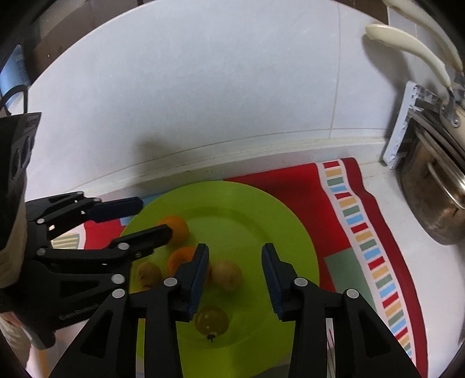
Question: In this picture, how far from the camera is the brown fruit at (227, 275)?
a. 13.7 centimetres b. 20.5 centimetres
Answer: a

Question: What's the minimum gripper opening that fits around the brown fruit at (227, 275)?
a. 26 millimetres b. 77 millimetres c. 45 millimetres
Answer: a

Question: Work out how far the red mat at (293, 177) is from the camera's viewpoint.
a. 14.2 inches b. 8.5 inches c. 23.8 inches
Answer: b

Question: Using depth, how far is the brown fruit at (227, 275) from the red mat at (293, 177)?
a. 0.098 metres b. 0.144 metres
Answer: b

